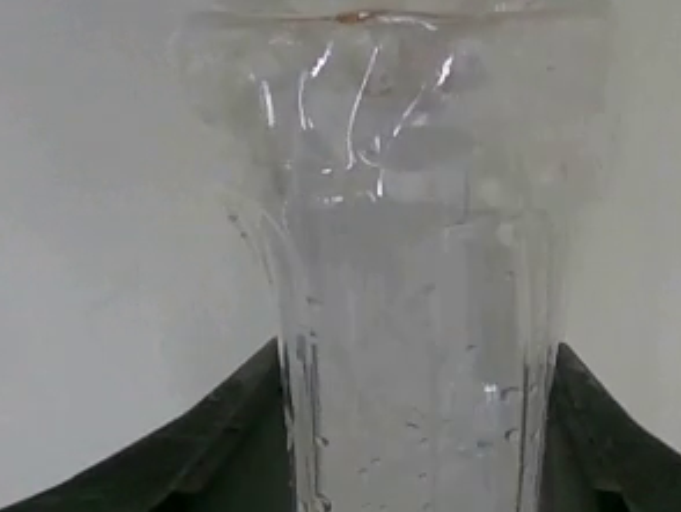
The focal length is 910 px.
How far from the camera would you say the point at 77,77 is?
22.1 cm

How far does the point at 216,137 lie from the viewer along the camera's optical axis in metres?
0.224

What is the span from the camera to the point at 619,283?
0.773 feet

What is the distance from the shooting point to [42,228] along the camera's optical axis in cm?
23.0

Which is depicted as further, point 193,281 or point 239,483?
point 193,281

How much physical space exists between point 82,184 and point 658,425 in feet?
0.541

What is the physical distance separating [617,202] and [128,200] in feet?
0.402

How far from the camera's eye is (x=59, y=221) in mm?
229

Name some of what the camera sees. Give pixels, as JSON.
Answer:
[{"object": "plain clear plastic bottle", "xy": [401, 230]}]

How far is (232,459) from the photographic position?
0.098 meters

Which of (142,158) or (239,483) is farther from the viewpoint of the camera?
(142,158)

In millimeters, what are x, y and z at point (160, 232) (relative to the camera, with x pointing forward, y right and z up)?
(230, -43, 6)

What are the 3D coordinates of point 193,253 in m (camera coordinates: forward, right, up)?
(0.232, -0.036, 0.001)

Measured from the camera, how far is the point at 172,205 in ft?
0.750

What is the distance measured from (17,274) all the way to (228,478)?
155 mm

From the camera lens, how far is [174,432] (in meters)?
0.105

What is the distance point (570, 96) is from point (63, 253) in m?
0.131
